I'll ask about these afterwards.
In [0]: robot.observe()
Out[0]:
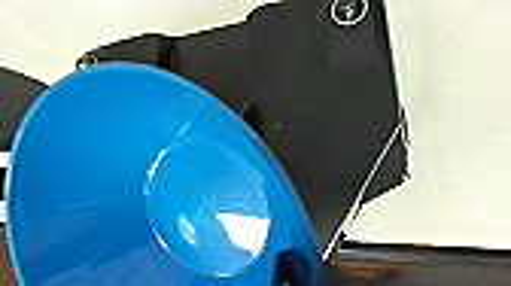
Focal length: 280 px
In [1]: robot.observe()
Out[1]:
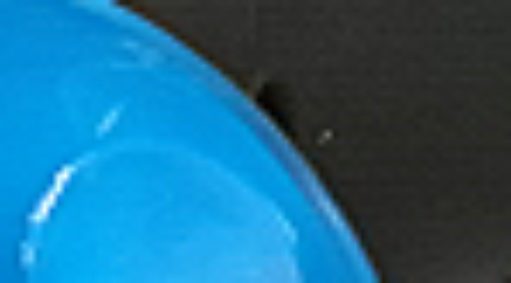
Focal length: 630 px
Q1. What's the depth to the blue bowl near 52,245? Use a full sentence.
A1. The z-distance from the camera to the blue bowl near 52,245 is 7.7 inches.

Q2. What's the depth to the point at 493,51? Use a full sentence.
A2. The point at 493,51 sits 15.8 inches from the camera.

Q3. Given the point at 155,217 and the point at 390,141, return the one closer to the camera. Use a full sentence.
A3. Of the point at 155,217 and the point at 390,141, the shallower in depth is the point at 155,217.

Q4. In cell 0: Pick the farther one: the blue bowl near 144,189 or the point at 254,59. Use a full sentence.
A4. Between the blue bowl near 144,189 and the point at 254,59, the greater distance from the camera belongs to the point at 254,59.

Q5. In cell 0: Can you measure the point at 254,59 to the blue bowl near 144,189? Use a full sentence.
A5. The 3D distance between the point at 254,59 and the blue bowl near 144,189 comes to 12.9 inches.

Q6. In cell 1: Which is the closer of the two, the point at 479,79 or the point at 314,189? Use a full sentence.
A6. The point at 479,79 and the point at 314,189 differ in depth, and the closer of them is the point at 314,189.

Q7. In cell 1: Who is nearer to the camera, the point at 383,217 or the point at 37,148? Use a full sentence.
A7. Of the point at 383,217 and the point at 37,148, the lower depth value goes to the point at 37,148.

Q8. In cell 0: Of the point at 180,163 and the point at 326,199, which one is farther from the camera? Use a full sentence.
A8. Of the point at 326,199 and the point at 180,163, the camera is farther from the point at 326,199.

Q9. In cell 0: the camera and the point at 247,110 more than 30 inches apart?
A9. No

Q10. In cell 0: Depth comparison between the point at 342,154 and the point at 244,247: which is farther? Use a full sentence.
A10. When the point at 342,154 and the point at 244,247 are compared by camera distance, the farther is the point at 342,154.

